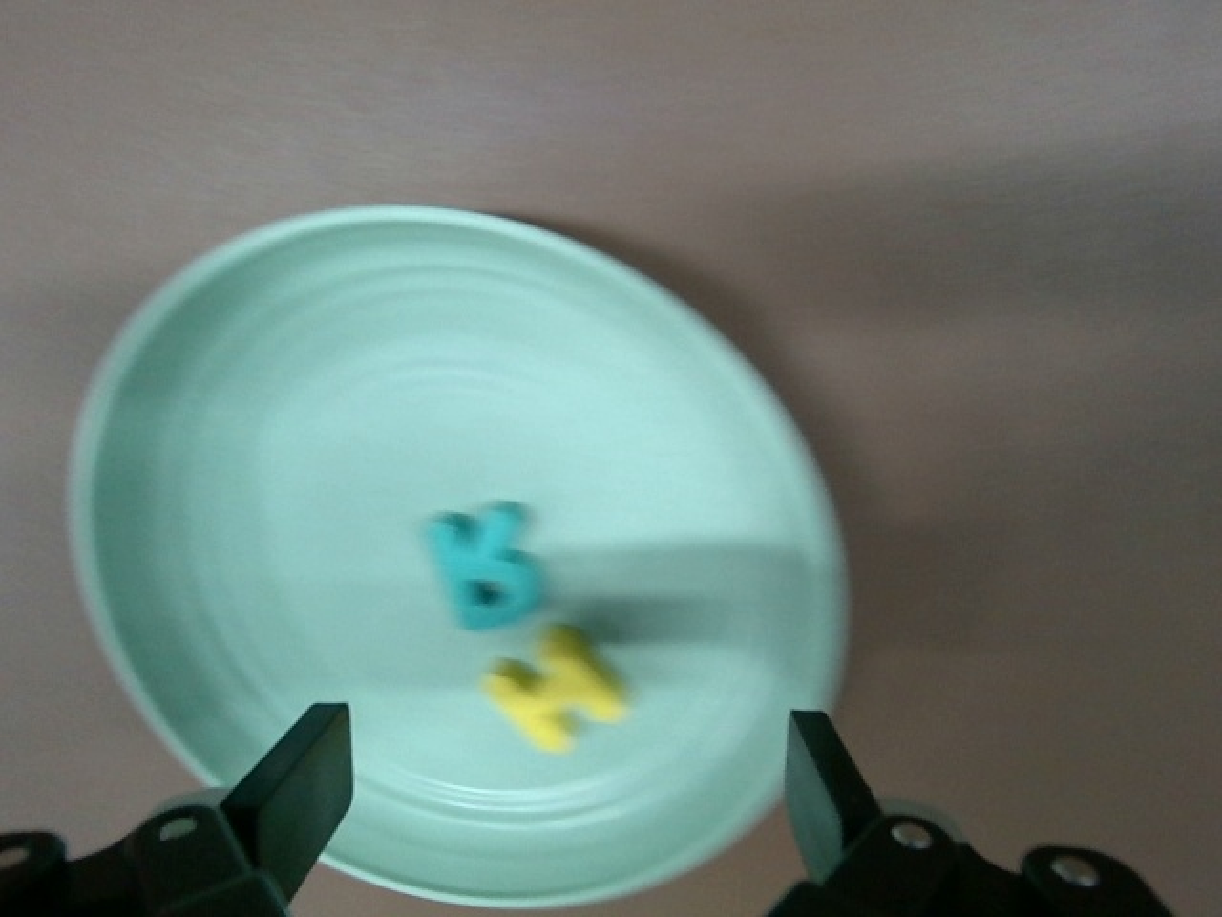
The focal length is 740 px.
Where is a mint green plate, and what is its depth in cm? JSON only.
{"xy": [193, 383], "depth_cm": 19.4}
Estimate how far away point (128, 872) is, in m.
0.098
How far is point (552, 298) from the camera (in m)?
0.177
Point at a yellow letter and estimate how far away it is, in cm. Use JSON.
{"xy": [554, 688], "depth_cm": 21.1}
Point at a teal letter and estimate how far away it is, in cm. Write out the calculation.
Location: (485, 566)
Endpoints: (472, 514), (503, 628)
Size in pixels = sqrt((503 - 472)^2 + (628 - 514)^2) = 118 px
True size: about 3.3 cm
Depth = focal length * true size / size in pixels = 740 * 3.3 / 118 = 20.7 cm
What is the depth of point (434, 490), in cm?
20.4
